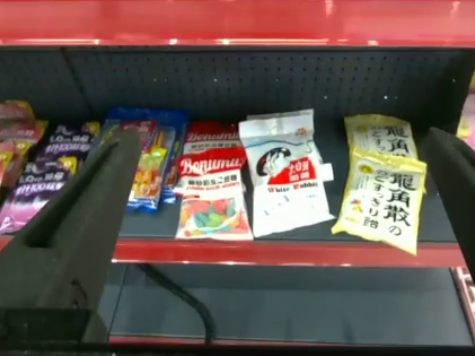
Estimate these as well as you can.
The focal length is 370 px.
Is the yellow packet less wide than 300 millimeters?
Yes
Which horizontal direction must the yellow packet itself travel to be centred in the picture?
Left
